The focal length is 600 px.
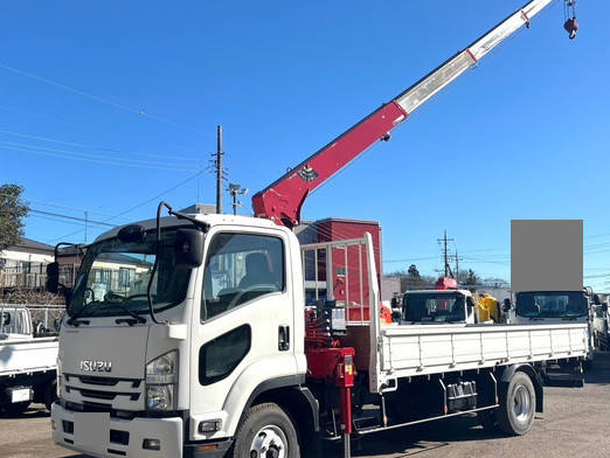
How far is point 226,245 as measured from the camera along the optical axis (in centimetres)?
554

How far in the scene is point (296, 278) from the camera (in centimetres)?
610

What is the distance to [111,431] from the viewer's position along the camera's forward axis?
5050mm

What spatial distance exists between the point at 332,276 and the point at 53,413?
346 centimetres

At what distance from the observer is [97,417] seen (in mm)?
5178

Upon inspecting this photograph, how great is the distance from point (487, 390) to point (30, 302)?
21.9 metres

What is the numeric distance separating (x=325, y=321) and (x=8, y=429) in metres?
6.75

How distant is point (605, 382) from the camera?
15.5 meters

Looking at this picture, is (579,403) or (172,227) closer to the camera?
(172,227)

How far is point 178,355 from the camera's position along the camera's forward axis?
4904 millimetres

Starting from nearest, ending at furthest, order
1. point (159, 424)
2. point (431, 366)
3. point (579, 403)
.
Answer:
point (159, 424), point (431, 366), point (579, 403)

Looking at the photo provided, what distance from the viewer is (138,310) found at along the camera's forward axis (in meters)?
5.18

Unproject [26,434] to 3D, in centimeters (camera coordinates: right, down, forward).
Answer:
(-449, 331, 960)

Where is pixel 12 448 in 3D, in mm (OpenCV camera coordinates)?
(-4152, 3109, 8437)

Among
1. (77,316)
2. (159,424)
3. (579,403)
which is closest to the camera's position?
(159,424)

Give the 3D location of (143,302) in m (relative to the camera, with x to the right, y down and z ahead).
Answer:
(-1.42, 0.64, 5.23)

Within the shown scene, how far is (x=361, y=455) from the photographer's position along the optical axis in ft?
25.2

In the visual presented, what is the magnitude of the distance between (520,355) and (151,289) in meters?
6.04

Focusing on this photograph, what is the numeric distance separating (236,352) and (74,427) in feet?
5.32

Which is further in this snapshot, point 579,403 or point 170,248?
point 579,403

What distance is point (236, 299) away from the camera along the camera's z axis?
5452 millimetres

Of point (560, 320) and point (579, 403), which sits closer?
point (579, 403)

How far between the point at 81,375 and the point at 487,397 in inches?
222
